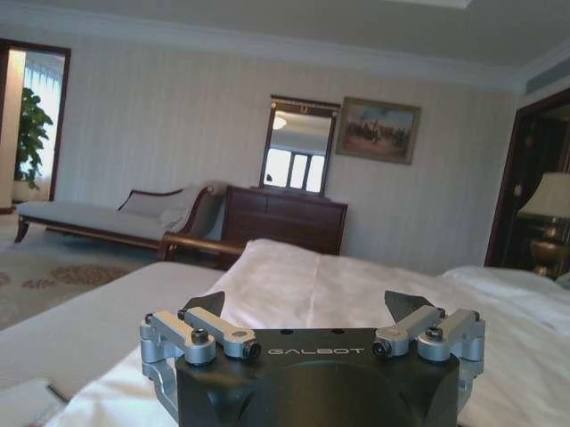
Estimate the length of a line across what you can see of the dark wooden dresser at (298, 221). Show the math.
True size: about 114.3 cm
Edge pixels: (224, 212), (342, 227)
Apparent size = sqrt((342 - 224)^2 + (227 - 212)^2) = 119 px
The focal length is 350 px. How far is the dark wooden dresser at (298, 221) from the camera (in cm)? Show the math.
Depth = focal length * true size / apparent size = 350 * 114.3 / 119 = 336.2 cm
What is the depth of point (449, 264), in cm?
372.7
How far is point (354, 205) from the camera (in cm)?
377.1
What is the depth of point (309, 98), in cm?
373.4
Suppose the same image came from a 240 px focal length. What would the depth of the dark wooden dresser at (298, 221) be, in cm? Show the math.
Depth = focal length * true size / apparent size = 240 * 114.3 / 119 = 230.5 cm
